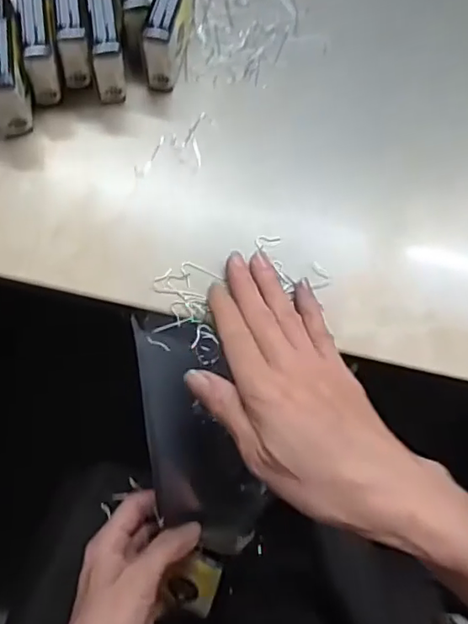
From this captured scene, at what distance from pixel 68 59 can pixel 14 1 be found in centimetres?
4.8

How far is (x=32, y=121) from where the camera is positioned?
35.6 centimetres

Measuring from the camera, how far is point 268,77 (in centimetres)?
39.7

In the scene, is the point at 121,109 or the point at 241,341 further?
the point at 121,109

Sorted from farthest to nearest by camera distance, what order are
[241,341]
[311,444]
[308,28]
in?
[308,28]
[241,341]
[311,444]

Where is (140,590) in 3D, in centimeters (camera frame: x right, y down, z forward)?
(-6.0, 17.3, 36.4)

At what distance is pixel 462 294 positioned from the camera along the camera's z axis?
0.379 meters

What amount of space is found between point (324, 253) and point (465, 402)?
0.345 m

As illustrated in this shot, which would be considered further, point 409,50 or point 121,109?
point 409,50

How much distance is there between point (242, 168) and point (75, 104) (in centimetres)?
12.9

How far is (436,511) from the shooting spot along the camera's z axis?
0.898 feet

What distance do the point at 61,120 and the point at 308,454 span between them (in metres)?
0.272

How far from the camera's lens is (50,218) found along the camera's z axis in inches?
13.79

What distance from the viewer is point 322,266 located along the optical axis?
1.208ft

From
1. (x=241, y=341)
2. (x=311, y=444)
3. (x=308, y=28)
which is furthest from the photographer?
(x=308, y=28)

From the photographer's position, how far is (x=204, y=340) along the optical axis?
347mm

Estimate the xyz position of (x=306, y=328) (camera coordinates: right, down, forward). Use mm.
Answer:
(44, 9, 341)

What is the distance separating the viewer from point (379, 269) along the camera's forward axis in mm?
373

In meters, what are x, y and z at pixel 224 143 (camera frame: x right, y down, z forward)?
(-0.007, -0.121, 0.379)

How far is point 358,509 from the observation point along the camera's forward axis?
27.0 centimetres

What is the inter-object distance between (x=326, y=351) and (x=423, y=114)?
0.202 m

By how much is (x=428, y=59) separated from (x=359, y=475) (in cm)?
32.1

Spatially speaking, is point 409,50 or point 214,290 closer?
point 214,290
